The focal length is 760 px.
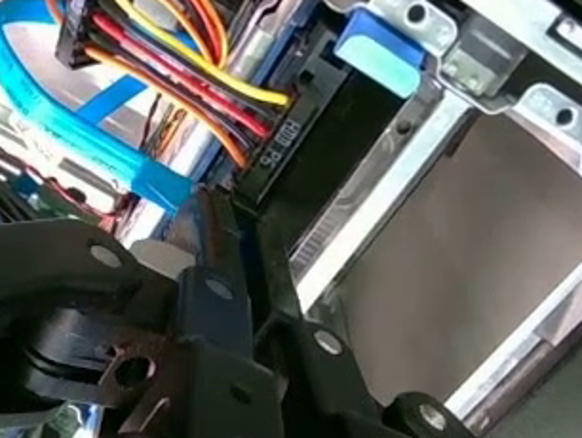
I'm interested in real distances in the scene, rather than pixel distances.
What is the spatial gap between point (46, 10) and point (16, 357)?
0.313 ft

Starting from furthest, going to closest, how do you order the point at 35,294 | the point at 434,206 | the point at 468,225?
the point at 434,206 → the point at 468,225 → the point at 35,294

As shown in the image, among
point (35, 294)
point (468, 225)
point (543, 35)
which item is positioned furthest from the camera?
point (468, 225)

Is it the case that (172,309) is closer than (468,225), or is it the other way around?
(172,309)

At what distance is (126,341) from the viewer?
0.366 ft

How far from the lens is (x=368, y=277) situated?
315 millimetres

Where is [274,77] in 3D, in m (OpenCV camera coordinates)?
(-0.004, -0.029, 0.162)

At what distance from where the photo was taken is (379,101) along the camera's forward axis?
0.524ft

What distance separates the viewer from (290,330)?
0.416 feet

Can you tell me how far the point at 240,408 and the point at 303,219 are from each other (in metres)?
0.082

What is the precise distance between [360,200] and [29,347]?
0.273ft

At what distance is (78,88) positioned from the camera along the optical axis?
0.997 ft

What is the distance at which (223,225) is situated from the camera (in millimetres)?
144

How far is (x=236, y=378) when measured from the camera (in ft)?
0.315

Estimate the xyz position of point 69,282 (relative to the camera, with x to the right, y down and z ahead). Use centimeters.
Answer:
(-3.1, 0.9, 10.4)

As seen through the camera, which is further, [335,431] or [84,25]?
[84,25]

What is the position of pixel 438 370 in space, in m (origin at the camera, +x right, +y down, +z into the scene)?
(0.043, 0.045, 0.227)

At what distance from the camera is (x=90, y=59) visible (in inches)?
6.24

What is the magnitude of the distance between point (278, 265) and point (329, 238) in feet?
0.088

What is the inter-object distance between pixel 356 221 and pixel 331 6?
0.146ft

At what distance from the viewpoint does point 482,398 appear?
0.559ft

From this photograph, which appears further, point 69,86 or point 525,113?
point 69,86

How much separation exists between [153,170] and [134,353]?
0.206 feet
